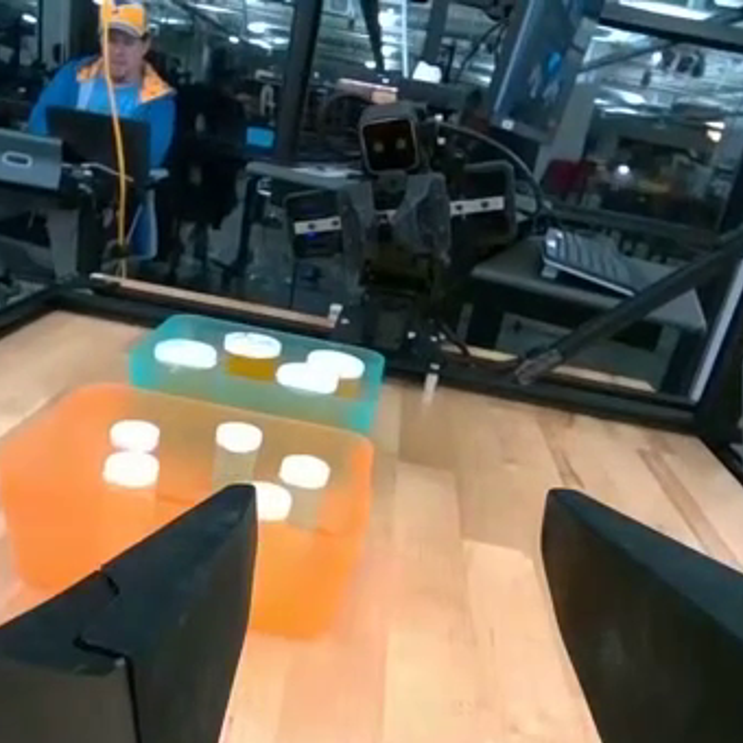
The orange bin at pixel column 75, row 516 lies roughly 28 cm from the fingertips.
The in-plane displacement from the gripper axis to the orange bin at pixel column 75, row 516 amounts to 14 cm left and 12 cm down.
